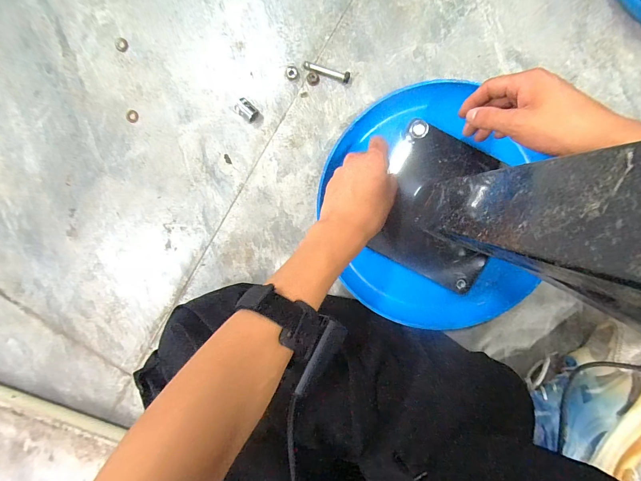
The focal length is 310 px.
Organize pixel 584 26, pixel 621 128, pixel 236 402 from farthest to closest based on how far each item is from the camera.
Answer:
pixel 584 26
pixel 621 128
pixel 236 402

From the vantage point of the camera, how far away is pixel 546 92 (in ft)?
0.840

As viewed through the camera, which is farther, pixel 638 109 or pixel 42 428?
pixel 42 428

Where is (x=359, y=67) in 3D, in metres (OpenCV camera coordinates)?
(0.049, -0.218, 0.391)

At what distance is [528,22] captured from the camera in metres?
0.371

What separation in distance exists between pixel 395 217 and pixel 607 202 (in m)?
0.255

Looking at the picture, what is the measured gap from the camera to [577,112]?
243 millimetres

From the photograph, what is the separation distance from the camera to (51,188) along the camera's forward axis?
43.8cm

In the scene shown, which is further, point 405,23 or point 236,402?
point 405,23

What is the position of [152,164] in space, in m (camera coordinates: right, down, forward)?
(-0.231, -0.104, 0.427)

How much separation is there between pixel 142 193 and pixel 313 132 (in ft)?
0.822

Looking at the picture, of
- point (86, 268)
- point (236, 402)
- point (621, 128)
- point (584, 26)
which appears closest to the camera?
point (236, 402)

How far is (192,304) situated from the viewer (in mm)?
352

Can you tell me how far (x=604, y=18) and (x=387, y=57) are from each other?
252 millimetres

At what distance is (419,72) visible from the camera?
0.386 metres

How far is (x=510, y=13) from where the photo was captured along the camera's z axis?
372 millimetres

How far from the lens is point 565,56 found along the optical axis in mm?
373

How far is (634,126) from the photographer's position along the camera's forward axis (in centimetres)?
22.8

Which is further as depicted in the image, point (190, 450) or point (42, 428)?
point (42, 428)

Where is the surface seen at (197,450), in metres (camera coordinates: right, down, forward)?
(-0.067, 0.114, 0.169)

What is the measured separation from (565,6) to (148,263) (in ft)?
2.037

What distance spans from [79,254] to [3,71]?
26.9 cm

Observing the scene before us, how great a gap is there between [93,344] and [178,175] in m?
0.284
